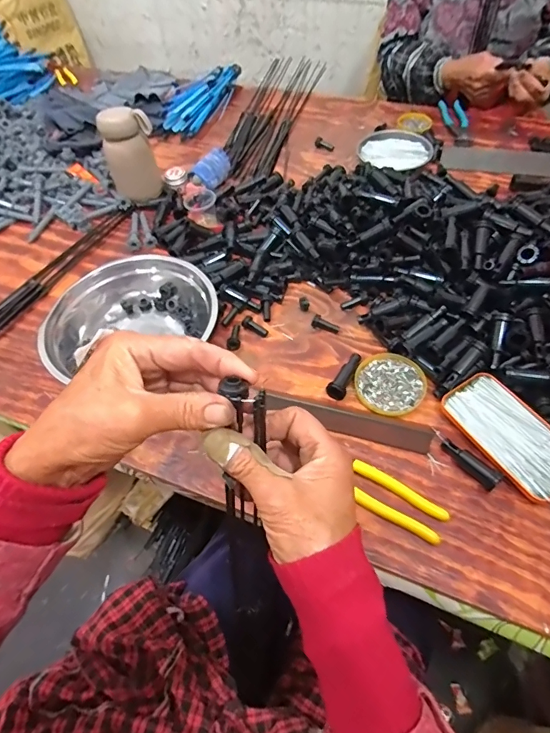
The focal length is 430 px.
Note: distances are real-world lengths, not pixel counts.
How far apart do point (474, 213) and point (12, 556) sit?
63.0cm

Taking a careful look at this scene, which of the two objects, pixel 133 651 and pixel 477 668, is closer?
pixel 133 651

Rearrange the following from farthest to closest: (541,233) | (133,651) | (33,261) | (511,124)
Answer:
(511,124) > (33,261) > (541,233) > (133,651)

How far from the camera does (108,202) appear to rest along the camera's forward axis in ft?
2.560

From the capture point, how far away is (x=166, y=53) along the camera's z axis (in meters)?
1.880

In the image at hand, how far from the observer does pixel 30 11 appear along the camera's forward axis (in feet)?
5.774

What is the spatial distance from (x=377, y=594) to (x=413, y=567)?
19.3cm

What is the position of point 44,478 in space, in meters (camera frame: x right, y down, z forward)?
(-0.138, 0.067, 0.260)

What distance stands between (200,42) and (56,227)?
1528 mm

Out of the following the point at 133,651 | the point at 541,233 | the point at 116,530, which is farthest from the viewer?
the point at 116,530

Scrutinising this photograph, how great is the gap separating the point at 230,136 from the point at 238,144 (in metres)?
0.053

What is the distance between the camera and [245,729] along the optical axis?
0.419 meters

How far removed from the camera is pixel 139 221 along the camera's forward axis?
2.457 feet

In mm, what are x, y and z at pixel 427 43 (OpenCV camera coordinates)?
(367, -778, 1043)

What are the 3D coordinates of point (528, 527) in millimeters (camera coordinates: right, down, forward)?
(253, 161, 433)

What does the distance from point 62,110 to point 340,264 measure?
2.310 feet

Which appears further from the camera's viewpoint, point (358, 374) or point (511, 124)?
point (511, 124)

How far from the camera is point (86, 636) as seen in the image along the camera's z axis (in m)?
0.456

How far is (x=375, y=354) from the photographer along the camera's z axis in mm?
558

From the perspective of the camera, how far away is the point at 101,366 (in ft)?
0.860

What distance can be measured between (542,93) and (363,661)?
1.109 m

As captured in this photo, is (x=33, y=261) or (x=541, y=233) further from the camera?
(x=33, y=261)

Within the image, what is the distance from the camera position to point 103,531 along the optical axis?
1191 mm
